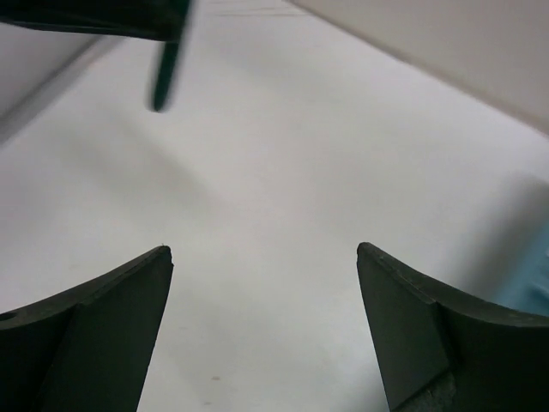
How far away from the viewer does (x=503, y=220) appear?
39.4 centimetres

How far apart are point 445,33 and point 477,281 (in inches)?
11.88

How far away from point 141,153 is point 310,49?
305mm

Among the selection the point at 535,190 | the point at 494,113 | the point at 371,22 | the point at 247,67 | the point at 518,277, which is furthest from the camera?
the point at 247,67

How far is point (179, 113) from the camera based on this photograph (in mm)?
521

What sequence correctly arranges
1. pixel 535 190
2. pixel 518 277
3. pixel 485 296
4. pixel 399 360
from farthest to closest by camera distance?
pixel 535 190 > pixel 485 296 > pixel 518 277 > pixel 399 360

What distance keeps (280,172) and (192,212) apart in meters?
0.130

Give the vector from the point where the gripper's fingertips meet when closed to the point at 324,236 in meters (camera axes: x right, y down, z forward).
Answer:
(0.065, 0.015, 0.270)

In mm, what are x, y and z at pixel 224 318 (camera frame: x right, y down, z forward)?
(-62, 130, 403)

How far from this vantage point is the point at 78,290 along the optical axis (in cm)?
9.5

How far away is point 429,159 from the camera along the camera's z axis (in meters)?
0.435

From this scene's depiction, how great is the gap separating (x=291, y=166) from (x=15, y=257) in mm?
410

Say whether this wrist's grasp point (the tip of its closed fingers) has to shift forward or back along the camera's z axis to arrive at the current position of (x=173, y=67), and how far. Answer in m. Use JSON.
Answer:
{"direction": "forward", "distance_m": 0.052}

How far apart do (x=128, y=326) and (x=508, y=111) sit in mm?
511

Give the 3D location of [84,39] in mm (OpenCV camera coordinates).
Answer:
(-359, -317, 628)

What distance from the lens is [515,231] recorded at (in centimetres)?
38.7

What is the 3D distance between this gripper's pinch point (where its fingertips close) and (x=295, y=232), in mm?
280

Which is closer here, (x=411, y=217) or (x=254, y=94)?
(x=411, y=217)

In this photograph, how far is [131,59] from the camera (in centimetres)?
57.8

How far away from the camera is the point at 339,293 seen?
0.393 meters

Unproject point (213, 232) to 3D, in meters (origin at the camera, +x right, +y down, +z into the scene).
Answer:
(-0.082, 0.031, 0.444)

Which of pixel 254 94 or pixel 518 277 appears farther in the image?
pixel 254 94

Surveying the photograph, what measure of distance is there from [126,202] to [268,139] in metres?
0.219

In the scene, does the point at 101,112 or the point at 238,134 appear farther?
the point at 101,112

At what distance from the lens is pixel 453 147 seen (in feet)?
1.428

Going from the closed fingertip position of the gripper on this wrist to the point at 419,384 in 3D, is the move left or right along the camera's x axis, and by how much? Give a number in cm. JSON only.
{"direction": "right", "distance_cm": 4.2}

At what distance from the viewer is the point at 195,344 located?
1.302ft
